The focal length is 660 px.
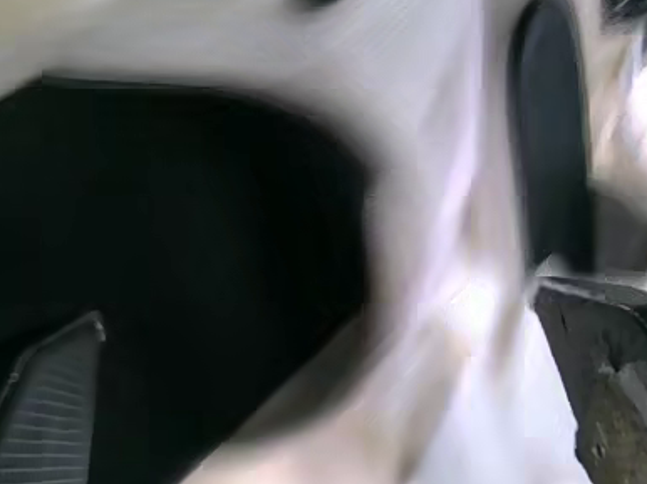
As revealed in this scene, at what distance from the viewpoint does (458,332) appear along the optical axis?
307mm

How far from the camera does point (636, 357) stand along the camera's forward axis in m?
0.08

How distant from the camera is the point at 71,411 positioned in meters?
0.08

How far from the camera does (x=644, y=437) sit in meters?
0.08

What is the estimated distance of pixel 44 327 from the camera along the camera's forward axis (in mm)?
83

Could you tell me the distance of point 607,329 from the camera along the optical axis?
0.09 m
